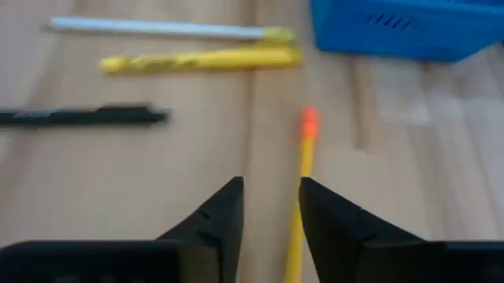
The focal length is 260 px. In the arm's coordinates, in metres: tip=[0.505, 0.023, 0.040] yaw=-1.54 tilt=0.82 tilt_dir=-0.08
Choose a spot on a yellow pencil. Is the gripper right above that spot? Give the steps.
Yellow pencil: pixel (310, 113)
Going straight down, the gripper lands at: (259, 207)
Gap right in the image ≈ 0.036 m
Gap up in the image ≈ 0.064 m
Image right, in the arm's axes = (cos(yaw), sin(yaw)) = (cos(-1.54), sin(-1.54)) = (0.031, -1.000)
Image up, in the arm's axes = (-sin(yaw), cos(yaw)) = (1.000, 0.031)
Move = gap right × image right + gap up × image up = 0.036 × (0.031, -1.000) + 0.064 × (1.000, 0.031) = (0.065, -0.034) m
New position = tip + move = (0.505, 0.023) + (0.065, -0.034) = (0.570, -0.011) m
Distance to move = √(0.065² + (-0.034)²) = 0.073 m
Lined up (within 0.02 m)? 0.073 ≥ 0.02, so no
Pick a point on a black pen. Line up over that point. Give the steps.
Black pen: pixel (121, 114)
Going straight down, the gripper lands at: (259, 207)
Gap right in the image ≈ -0.085 m
Gap up in the image ≈ 0.051 m
Image right, in the arm's axes = (cos(yaw), sin(yaw)) = (cos(-1.54), sin(-1.54)) = (0.031, -1.000)
Image up, in the arm's axes = (-sin(yaw), cos(yaw)) = (1.000, 0.031)
Move = gap right × image right + gap up × image up = -0.085 × (0.031, -1.000) + 0.051 × (1.000, 0.031) = (0.048, 0.087) m
New position = tip + move = (0.505, 0.023) + (0.048, 0.087) = (0.553, 0.110) m
Distance to move = √(0.048² + 0.087²) = 0.099 m
Lined up before the move (within 0.02 m)? 0.099 ≥ 0.02, so no
